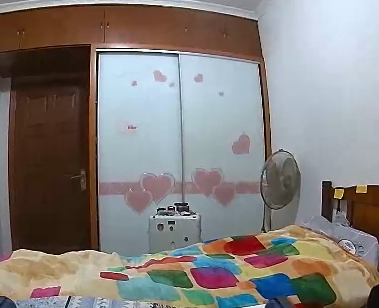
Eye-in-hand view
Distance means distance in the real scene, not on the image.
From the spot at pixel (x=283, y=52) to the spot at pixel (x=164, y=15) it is 108 centimeters.
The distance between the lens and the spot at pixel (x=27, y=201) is 264 centimeters.
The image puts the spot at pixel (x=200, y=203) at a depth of 245 centimeters.
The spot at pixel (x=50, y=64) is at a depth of 256 centimeters.
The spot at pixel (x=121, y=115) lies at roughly 237 centimeters from the camera.
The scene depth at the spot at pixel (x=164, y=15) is 252 centimeters.
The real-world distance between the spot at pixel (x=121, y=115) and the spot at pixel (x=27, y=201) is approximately 135 centimeters.
